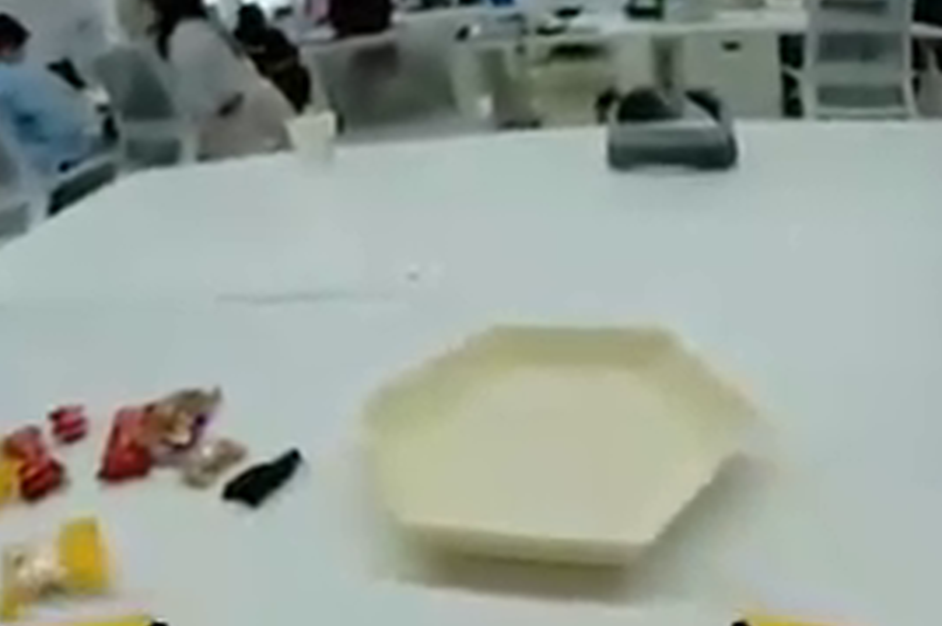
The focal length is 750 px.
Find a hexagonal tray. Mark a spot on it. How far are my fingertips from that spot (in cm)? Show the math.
Where the fingertips would meet: at (511, 589), depth ≈ 12.8 cm
Hexagonal tray: at (534, 442), depth ≈ 41.4 cm
Forward = object depth - fingertip depth = 41.4 - 12.8 = 28.6 cm
Right of the fingertips ≈ 3.7 cm
Down from the fingertips ≈ 3.3 cm
Total distance = √(forward² + right² + down²) = √(28.6² + 3.7² + 3.3²) = 29.0 cm
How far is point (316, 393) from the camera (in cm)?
50.2
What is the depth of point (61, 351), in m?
0.619
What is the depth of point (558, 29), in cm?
289.0
